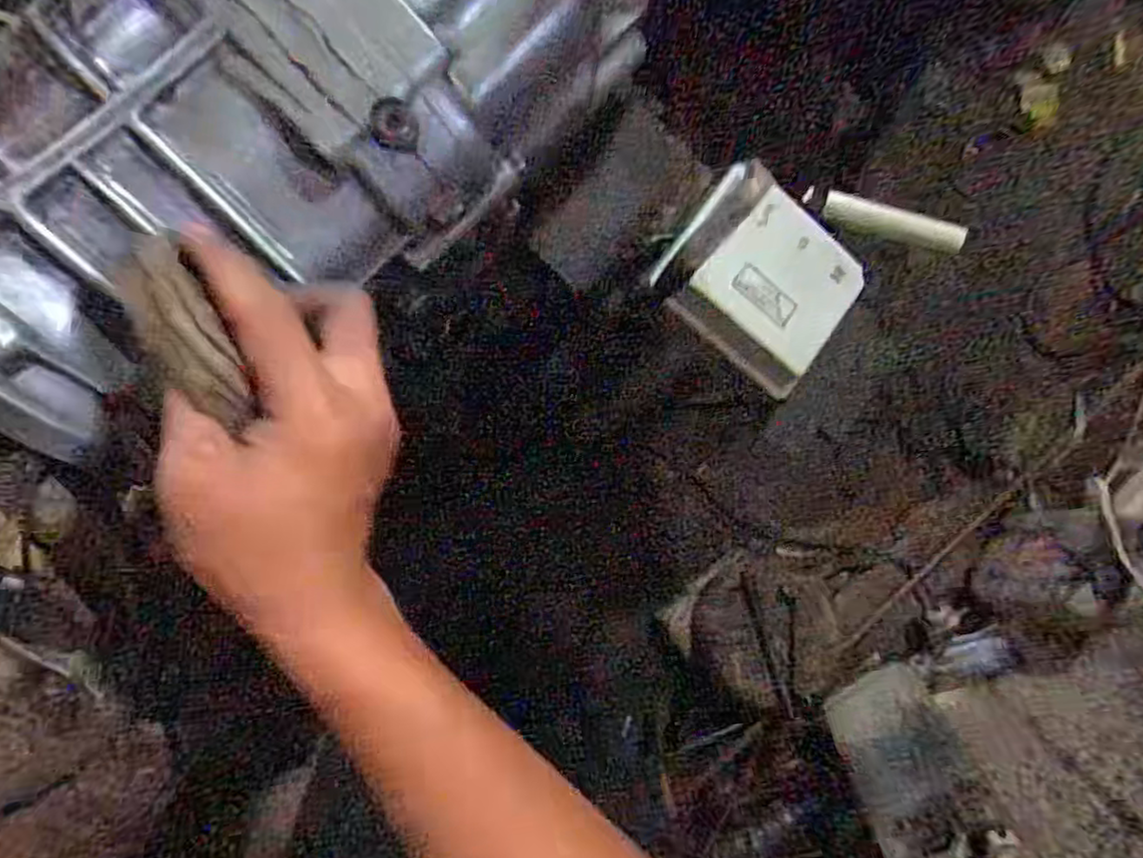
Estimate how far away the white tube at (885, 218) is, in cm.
44.0
